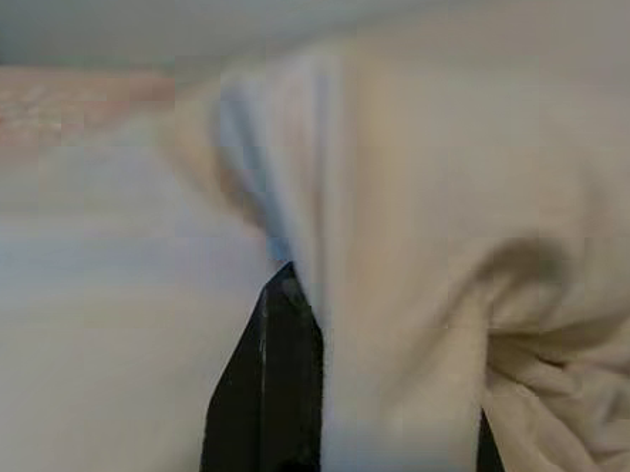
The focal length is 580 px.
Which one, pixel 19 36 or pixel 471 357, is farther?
pixel 19 36

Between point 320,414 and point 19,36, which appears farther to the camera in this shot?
point 19,36

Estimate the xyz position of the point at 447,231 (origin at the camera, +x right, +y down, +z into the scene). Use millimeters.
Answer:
(19, -1, 84)

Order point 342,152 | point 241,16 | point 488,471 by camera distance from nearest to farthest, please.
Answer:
point 488,471, point 342,152, point 241,16

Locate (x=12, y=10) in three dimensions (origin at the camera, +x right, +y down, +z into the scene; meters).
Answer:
(-0.481, -0.358, 0.856)

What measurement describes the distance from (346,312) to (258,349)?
1.2 centimetres

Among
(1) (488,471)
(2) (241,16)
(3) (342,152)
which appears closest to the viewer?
(1) (488,471)

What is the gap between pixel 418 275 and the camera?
0.076 meters

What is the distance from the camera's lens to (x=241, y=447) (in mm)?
64

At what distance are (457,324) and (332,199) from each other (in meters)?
0.024

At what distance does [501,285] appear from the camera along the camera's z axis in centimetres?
8.9

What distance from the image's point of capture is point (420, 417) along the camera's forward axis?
6.6cm

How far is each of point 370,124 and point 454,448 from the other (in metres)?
0.054

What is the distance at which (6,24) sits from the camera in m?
0.870

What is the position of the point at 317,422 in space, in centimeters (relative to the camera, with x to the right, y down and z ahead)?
(0.0, 2.1, 6.6)

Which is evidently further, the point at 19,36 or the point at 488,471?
the point at 19,36

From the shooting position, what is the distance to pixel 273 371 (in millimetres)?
71

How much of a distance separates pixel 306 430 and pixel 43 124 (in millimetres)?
613

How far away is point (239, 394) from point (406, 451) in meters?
0.020

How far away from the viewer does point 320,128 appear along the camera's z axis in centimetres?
9.4

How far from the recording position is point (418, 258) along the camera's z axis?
0.078 meters

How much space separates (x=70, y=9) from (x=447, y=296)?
0.942 meters

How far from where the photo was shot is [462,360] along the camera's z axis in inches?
2.77
